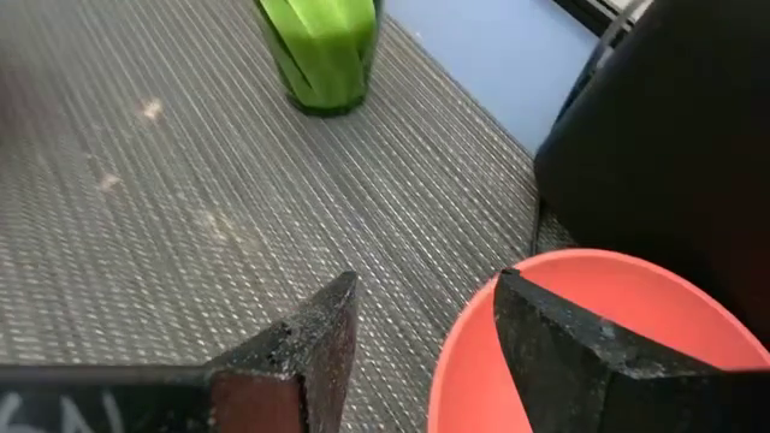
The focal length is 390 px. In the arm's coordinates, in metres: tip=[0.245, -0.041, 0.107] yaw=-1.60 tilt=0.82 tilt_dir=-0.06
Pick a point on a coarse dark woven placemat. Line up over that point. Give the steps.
Coarse dark woven placemat: pixel (196, 200)
Going straight down, the gripper lands at: (397, 346)
Gap right in the picture ≈ -0.130 m
Gap up in the picture ≈ 0.089 m
Picture right, in the arm's axes = (cos(yaw), sin(yaw)) = (cos(-1.60), sin(-1.60)) = (-0.029, -1.000)
Picture up, in the arm's axes = (-sin(yaw), cos(yaw)) = (1.000, -0.029)
Move = gap right × picture right + gap up × picture up = -0.130 × (-0.029, -1.000) + 0.089 × (1.000, -0.029) = (0.093, 0.127) m
Goal = tip + move = (0.245, -0.041) + (0.093, 0.127) = (0.338, 0.086) m
Distance to move = √(0.093² + 0.127²) = 0.157 m
Already lined up (within 0.02 m)? 0.157 ≥ 0.02, so no
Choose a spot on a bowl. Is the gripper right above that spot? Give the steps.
Bowl: pixel (614, 283)
Going straight down, the gripper lands at: (397, 346)
Gap right in the picture ≈ 0.095 m
Gap up in the picture ≈ 0.019 m
Picture right, in the arm's axes = (cos(yaw), sin(yaw)) = (cos(-1.60), sin(-1.60)) = (-0.029, -1.000)
Picture up, in the arm's axes = (-sin(yaw), cos(yaw)) = (1.000, -0.029)
Move = gap right × picture right + gap up × picture up = 0.095 × (-0.029, -1.000) + 0.019 × (1.000, -0.029) = (0.016, -0.096) m
Goal = tip + move = (0.245, -0.041) + (0.016, -0.096) = (0.261, -0.137) m
Distance to move = √(0.016² + (-0.096)²) = 0.097 m
Lined up (within 0.02 m)? 0.097 ≥ 0.02, so no
